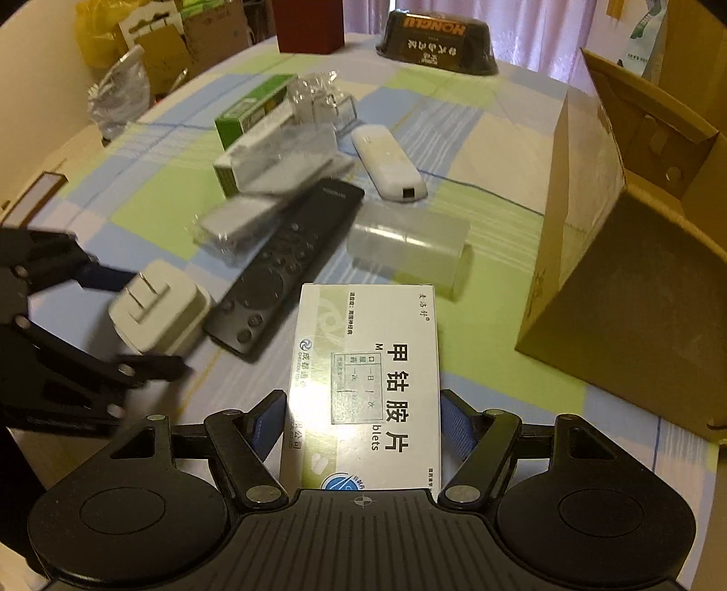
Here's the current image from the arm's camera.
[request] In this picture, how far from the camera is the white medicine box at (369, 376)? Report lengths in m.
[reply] The white medicine box at (369, 376) sits about 0.131 metres away.
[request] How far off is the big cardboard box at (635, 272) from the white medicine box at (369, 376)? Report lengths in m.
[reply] They're about 0.121 metres apart.
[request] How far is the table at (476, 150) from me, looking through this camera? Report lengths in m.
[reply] About 0.305 metres.
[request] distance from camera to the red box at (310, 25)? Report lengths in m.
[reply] About 0.417 metres from the camera.
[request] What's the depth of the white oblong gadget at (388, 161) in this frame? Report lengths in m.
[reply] Around 0.268 metres.
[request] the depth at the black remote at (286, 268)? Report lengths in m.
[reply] I'd say 0.210 metres.
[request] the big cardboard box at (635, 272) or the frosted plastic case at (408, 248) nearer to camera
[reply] Pretty sure it's the big cardboard box.
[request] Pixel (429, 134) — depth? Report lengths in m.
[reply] Its depth is about 0.318 metres.
